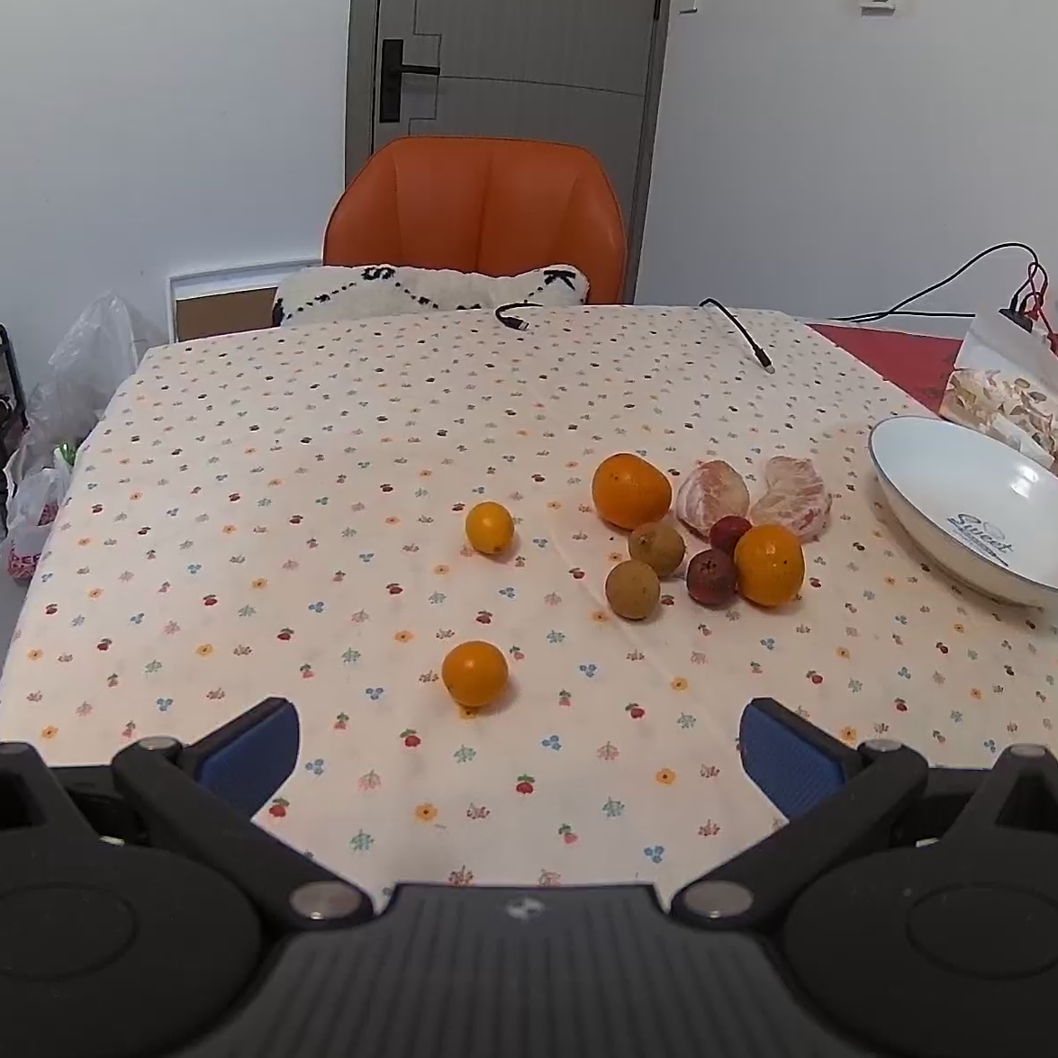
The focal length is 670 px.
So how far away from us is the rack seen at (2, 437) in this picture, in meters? 1.385 m
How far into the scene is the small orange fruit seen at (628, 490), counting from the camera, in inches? 13.4 in
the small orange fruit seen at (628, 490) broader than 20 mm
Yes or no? yes
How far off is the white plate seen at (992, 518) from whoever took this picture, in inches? 15.7 in
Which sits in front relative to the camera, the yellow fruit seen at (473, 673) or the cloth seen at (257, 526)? the yellow fruit
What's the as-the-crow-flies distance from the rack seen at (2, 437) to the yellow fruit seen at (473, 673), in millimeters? 1824 mm
